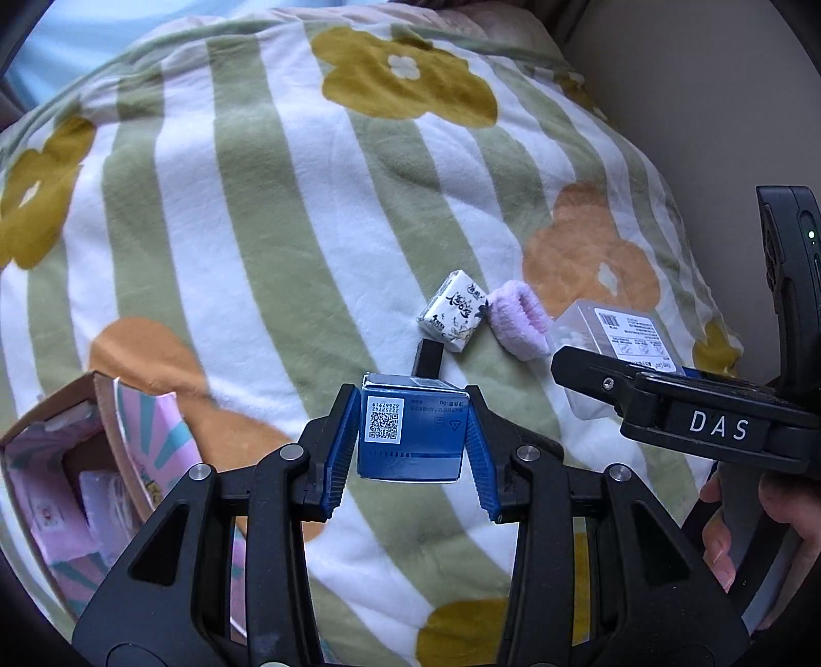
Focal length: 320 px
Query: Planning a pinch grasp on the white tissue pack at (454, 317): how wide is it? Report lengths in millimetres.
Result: About 51 millimeters
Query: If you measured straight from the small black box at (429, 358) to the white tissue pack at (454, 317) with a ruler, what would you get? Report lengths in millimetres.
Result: About 44 millimeters
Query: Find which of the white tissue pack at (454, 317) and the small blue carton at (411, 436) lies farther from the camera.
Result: The white tissue pack
